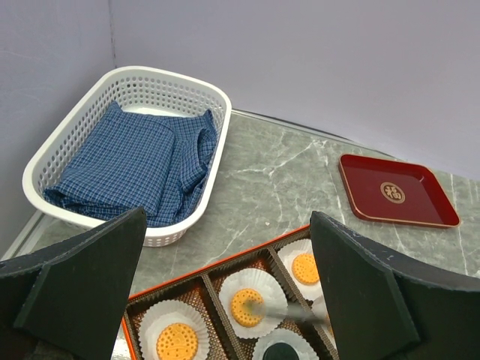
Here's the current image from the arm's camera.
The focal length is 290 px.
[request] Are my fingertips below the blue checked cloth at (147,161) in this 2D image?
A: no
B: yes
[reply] B: yes
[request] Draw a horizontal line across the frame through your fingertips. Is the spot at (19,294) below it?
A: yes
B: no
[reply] A: yes
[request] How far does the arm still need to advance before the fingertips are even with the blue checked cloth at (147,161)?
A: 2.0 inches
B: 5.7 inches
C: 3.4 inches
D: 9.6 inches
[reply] D: 9.6 inches
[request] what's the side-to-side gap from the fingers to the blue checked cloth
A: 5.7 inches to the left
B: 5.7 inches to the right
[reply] A: 5.7 inches to the left
